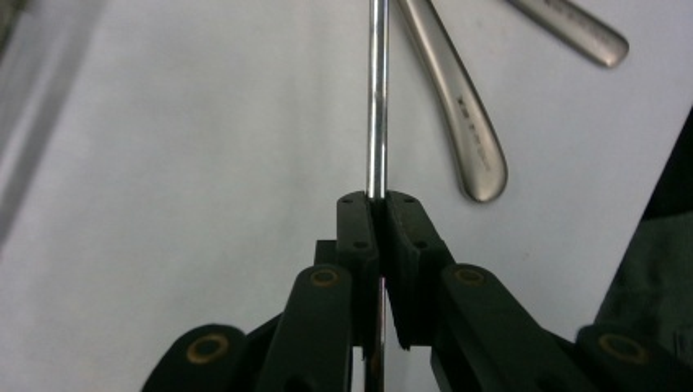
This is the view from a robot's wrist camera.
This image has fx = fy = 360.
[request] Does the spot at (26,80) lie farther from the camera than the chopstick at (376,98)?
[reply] yes
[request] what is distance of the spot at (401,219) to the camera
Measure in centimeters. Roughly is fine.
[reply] 9 centimeters
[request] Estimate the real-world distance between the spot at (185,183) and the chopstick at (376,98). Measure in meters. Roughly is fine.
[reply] 0.08 meters
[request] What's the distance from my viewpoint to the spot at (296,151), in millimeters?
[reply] 134 millimeters
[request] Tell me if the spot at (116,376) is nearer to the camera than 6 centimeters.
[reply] no
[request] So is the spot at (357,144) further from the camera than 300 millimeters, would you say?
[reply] no
